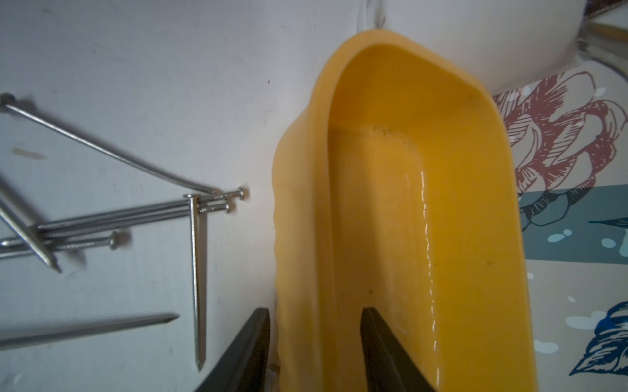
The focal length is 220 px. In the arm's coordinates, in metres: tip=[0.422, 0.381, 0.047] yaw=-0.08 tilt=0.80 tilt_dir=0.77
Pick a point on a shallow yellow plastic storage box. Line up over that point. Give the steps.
Shallow yellow plastic storage box: at (397, 211)
Where the gripper would land: (286, 299)
Error right in the image ~ 0.097 m
Error up in the image ~ 0.047 m
Image right, in the arm's axes = (cos(yaw), sin(yaw)) = (cos(-0.08), sin(-0.08)) = (0.997, -0.080)
Image up, in the arm's axes = (-sin(yaw), cos(yaw)) = (0.080, 0.997)
Move = error right * image right + error up * image up = 0.097 * (0.997, -0.080) + 0.047 * (0.080, 0.997) = (0.100, 0.039) m
Target = tip + move = (0.422, 0.381) + (0.100, 0.039) = (0.522, 0.420) m
Distance to move = sqrt(0.100**2 + 0.039**2) = 0.107 m
Already lined up (within 0.02 m)? 0.107 >= 0.02, so no
